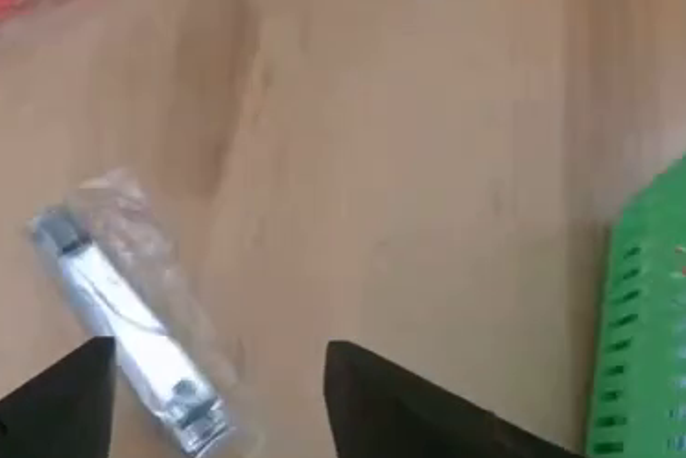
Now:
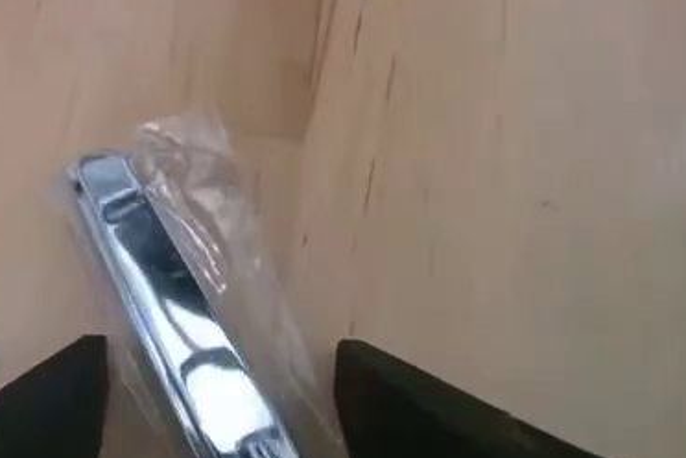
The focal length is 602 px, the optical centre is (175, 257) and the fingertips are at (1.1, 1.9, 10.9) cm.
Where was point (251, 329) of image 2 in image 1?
[176, 322]
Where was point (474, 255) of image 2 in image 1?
[324, 280]
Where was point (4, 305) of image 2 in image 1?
out of view
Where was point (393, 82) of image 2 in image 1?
[277, 157]
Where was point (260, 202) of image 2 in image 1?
[179, 238]
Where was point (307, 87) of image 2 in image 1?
[216, 159]
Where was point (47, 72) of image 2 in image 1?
[29, 147]
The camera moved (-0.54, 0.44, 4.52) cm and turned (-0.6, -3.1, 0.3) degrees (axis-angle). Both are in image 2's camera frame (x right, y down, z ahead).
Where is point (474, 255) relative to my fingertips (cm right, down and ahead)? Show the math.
In image 1: (324, 280)
Lens distortion: small
Without the rotation = (324, 280) rotated by (0.6, 3.1, -0.3) degrees = (359, 273)
Shift in x = 359 − 474 = -115 px
Pixels from centre = 359 − 175 = 184 px
Depth = (focal length × move right − pixels from centre × move ahead) ÷ shift = (602 × (-0.54) − 184 × 4.52) ÷ (-115) = (-325.08 − 831.68) ÷ (-115) = -1156.76 ÷ (-115) = 10.1 cm
Right of the camera = (x − centre x) × depth ÷ focal length = (474 − 175) × 10.1 ÷ 602 = 5.0 cm
Down from the camera = (y − centre y) × depth ÷ focal length = (255 − 257) × 10.1 ÷ 602 = 0.0 cm
From the fingertips = (right, down, depth) − fingertips = (5.0, 0.0, 10.1) − (1.1, 1.9, 10.9) = (3.9, -1.9, -0.8) cm
Between the fingers? no
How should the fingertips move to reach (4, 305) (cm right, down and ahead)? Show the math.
In image 1: out of view, so can't triangulate
Depth ≈ 10.0 cm
Right of the camera = (x − centre x) × depth ÷ focal length = (4 − 175) × 10.0 ÷ 602 = -2.8 cm
Down from the camera = (y − centre y) × depth ÷ focal length = (305 − 257) × 10.0 ÷ 602 = 0.8 cm
From the fingertips = (right, down, depth) − fingertips = (-2.8, 0.8, 10.0) − (1.1, 1.9, 10.9) = (-3.9, -1.1, -0.9) cm
Between the fingers? maybe
